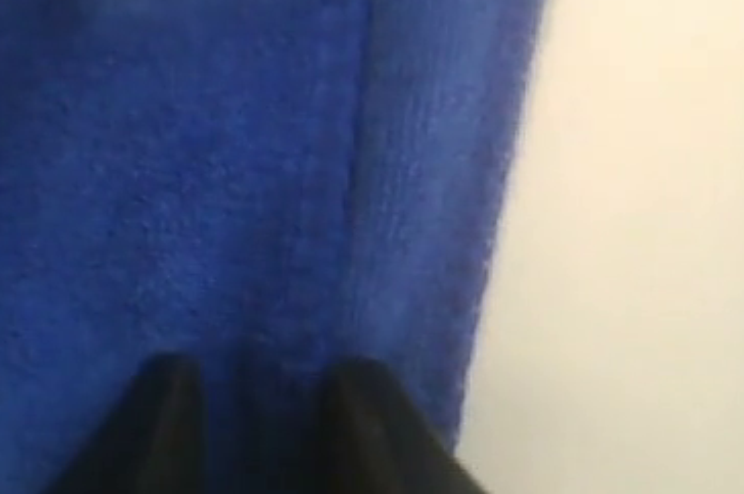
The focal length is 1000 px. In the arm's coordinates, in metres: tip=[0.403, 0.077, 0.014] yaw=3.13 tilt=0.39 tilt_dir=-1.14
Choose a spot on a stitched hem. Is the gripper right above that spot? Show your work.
Stitched hem: pixel (348, 131)
Spot straight below the gripper: (261, 430)
Error right in the image ≈ 0.010 m
Error up in the image ≈ 0.036 m
Image right, in the arm's axes = (cos(yaw), sin(yaw)) = (cos(3.13), sin(3.13)) = (-1.000, 0.012)
Image up, in the arm's axes = (-sin(yaw), cos(yaw)) = (-0.012, -1.000)
Move = error right × image right + error up × image up = 0.010 × (-1.000, 0.012) + 0.036 × (-0.012, -1.000) = (-0.010, -0.036) m
Target = tip + move = (0.403, 0.077) + (-0.010, -0.036) = (0.393, 0.041) m
Length of the move = √((-0.010)² + (-0.036)²) = 0.037 m
Lined up (within 0.02 m)? 0.037 ≥ 0.02, so no
